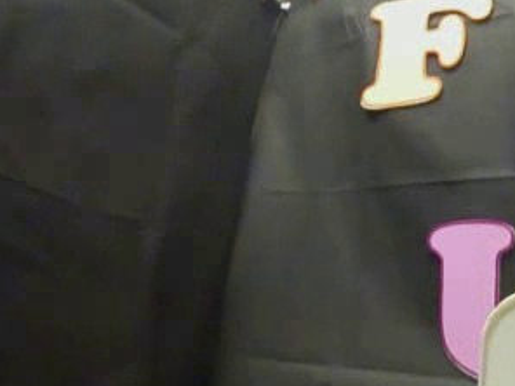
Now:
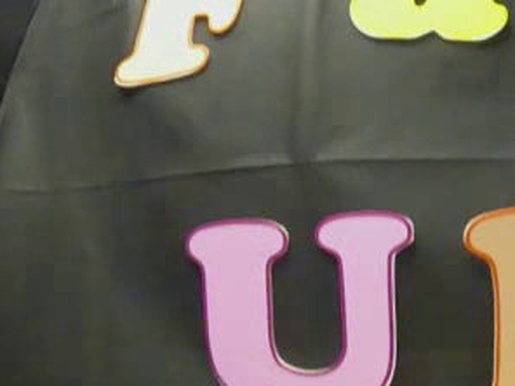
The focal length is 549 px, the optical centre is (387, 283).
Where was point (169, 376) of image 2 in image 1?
[404, 348]
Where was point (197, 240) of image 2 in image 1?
[437, 236]
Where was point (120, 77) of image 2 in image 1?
[366, 101]
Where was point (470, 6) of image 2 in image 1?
out of view
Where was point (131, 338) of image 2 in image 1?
[374, 315]
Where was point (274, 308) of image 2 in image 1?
[500, 293]
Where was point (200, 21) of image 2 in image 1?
[431, 57]
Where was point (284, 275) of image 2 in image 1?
[510, 266]
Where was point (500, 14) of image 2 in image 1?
out of view
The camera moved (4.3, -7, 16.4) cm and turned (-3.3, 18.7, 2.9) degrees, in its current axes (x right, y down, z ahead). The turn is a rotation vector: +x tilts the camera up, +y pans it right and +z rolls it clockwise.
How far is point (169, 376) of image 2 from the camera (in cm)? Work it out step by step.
Match in image 1: (404, 348)
Lens distortion: too large to triangulate
Depth ≈ 70.5 cm
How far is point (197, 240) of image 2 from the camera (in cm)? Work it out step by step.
Match in image 1: (437, 236)
Lens distortion: too large to triangulate
Depth ≈ 69.8 cm
